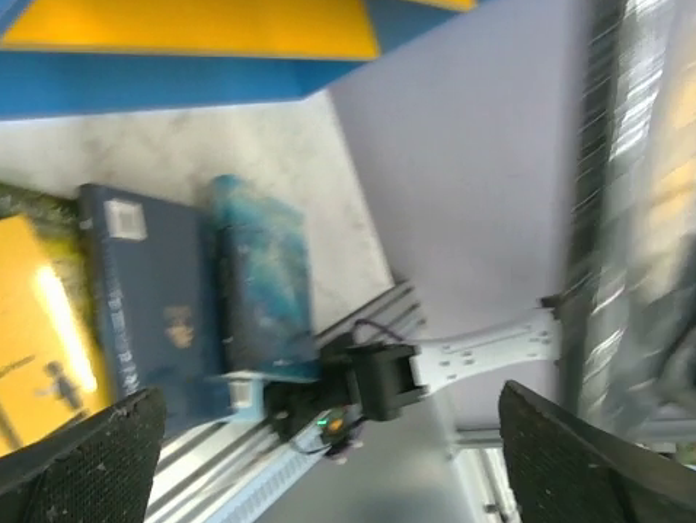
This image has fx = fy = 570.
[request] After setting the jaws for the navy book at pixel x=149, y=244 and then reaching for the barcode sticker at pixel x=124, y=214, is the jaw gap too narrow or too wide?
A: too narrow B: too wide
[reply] B
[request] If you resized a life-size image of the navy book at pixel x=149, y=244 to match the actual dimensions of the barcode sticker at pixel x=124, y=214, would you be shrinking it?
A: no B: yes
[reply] B
